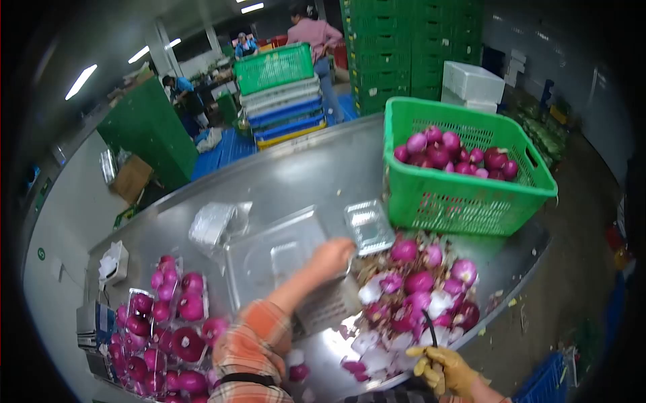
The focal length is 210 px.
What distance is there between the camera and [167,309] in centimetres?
43.8

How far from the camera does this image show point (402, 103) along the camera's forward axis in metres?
0.659

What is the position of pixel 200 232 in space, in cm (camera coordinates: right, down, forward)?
(-44.4, 9.7, 62.0)

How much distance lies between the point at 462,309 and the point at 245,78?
1680 mm

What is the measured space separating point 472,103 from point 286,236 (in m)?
2.190

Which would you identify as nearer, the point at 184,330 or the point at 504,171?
the point at 184,330

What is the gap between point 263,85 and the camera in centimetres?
121.6

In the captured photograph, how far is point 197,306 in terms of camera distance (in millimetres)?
497

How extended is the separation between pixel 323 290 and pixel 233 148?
2.384m

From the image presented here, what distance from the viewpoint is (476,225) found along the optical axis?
1.808 ft

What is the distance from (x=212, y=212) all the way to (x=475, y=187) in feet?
2.782

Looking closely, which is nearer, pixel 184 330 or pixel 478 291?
pixel 184 330

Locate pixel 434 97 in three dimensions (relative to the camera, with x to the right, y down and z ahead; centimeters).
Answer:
(131.1, -131.0, 202.5)

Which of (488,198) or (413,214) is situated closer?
(488,198)

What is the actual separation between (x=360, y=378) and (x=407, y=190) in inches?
20.49

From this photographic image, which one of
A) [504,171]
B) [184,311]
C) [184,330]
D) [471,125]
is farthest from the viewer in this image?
[471,125]

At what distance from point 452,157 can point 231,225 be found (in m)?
0.875

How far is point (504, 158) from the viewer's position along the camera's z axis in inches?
23.34

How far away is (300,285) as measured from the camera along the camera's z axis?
0.355 m

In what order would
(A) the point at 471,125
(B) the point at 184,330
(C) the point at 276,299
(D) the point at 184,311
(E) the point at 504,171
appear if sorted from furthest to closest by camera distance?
(A) the point at 471,125 > (E) the point at 504,171 > (D) the point at 184,311 > (B) the point at 184,330 > (C) the point at 276,299

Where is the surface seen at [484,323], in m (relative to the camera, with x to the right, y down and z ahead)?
(0.458, 0.346, 0.393)

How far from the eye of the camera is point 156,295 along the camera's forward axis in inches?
18.41

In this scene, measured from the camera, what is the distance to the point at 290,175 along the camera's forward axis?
91.3cm
